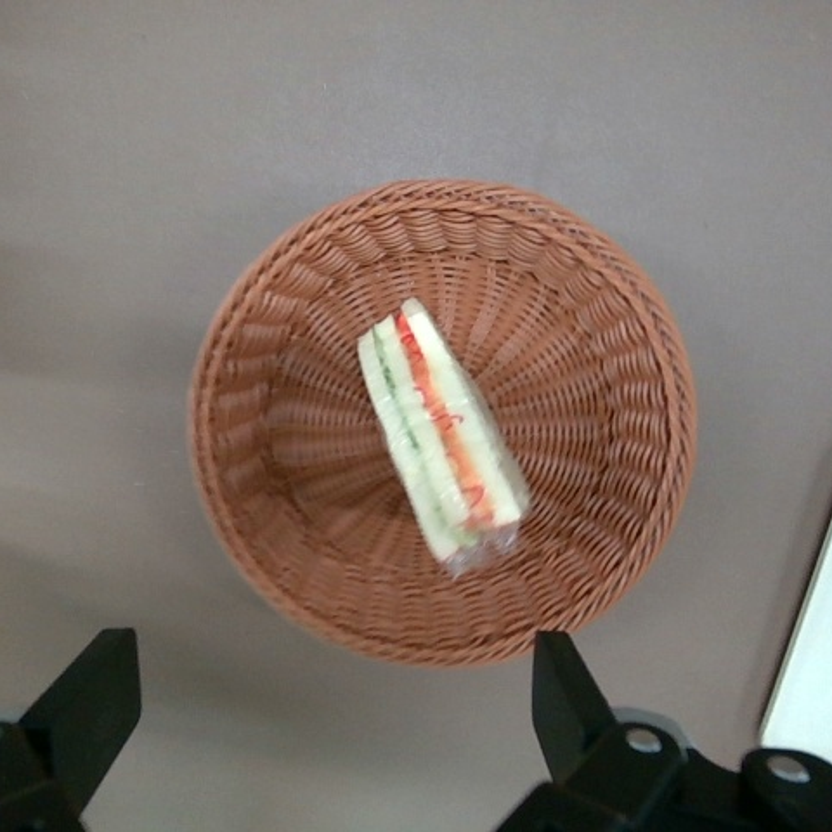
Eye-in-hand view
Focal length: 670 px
The basket at <595, 364>: left or right of the hand?
right

How far does the hand have to reach forward to get level with the basket at <595, 364> (inches)?
10.4

